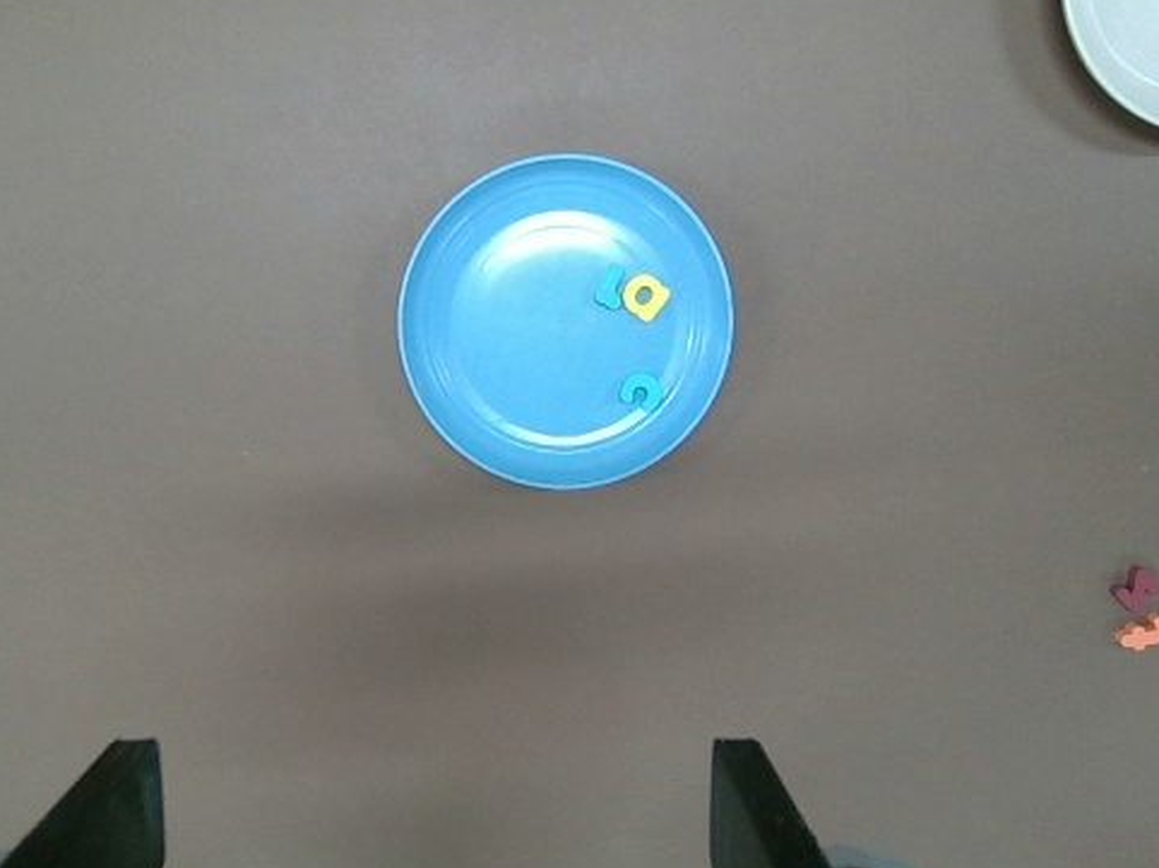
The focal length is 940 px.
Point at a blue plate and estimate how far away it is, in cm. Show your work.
Location: (568, 287)
Opposite edges: (400, 320), (732, 320)
Size in pixels = 732 − 400 = 332 px
Real size ≈ 19.6 cm
Depth = focal length × real size ÷ size in pixels = 940 × 19.6 ÷ 332 = 55.5 cm
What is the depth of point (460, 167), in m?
0.561
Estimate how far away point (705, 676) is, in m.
0.607
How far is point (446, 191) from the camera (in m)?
0.563
